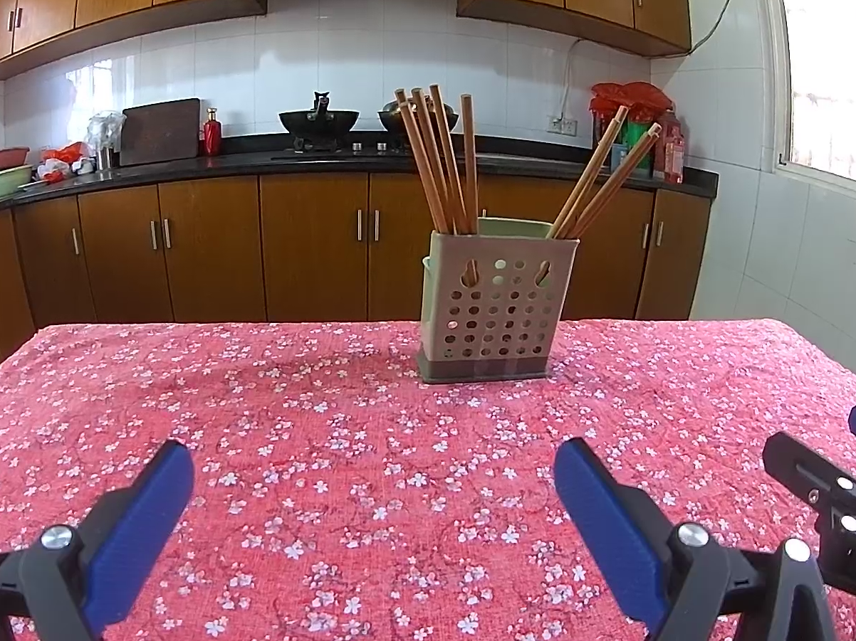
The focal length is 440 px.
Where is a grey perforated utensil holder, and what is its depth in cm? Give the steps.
Position in the image: (491, 330)
Edges: (493, 380), (502, 218)
Size in the image = √((502 − 493)² + (380 − 218)²) = 162 px
Real size ≈ 14.6 cm
Distance from the camera = focal length × real size ÷ size in the image = 440 × 14.6 ÷ 162 = 39.7 cm
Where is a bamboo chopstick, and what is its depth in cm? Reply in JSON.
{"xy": [649, 137], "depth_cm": 25.8}
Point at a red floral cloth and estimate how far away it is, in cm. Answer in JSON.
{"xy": [372, 587], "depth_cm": 19.3}
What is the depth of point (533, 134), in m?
1.786
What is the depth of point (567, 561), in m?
0.201
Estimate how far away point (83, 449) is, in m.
0.268
